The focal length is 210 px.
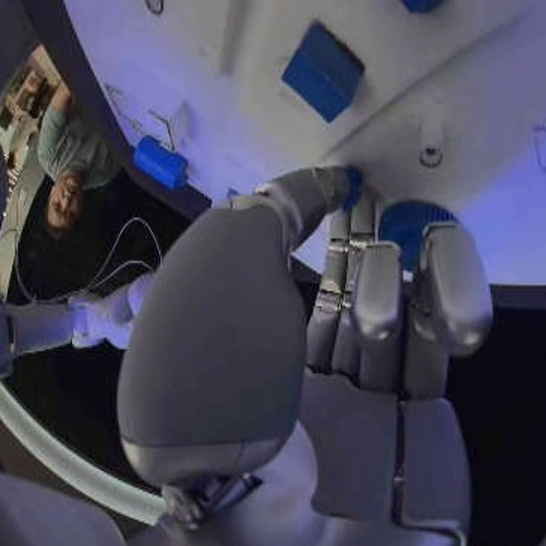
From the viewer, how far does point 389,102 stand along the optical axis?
62mm

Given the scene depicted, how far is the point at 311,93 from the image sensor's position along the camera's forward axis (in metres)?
0.053

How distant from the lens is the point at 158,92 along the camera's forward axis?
0.110 m

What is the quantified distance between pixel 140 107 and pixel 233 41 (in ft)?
0.316

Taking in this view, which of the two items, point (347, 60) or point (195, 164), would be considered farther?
point (195, 164)

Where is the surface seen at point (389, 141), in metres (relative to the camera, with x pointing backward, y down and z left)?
(-0.078, -0.050, -0.055)

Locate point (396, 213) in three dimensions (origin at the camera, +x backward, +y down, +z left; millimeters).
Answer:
(-110, -29, -77)

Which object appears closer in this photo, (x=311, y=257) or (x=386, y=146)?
(x=386, y=146)

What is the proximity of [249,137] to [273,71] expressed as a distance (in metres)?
0.055

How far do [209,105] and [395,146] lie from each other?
11.5 centimetres

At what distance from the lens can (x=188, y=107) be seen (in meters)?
0.123

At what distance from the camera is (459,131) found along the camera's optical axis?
0.168ft

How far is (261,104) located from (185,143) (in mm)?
117

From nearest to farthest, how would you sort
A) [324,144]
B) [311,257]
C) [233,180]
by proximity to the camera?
1. [324,144]
2. [233,180]
3. [311,257]

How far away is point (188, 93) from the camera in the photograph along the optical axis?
110 mm

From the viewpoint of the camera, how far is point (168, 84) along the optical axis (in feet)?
0.355

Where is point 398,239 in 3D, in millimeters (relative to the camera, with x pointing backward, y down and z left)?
(-112, -16, -79)

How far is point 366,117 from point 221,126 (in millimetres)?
103

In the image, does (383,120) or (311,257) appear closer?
(383,120)

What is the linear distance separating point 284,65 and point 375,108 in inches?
1.60

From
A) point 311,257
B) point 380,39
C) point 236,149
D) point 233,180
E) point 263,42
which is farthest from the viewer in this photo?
point 311,257

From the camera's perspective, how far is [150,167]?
0.191 meters

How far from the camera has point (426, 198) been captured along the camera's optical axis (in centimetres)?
9.2
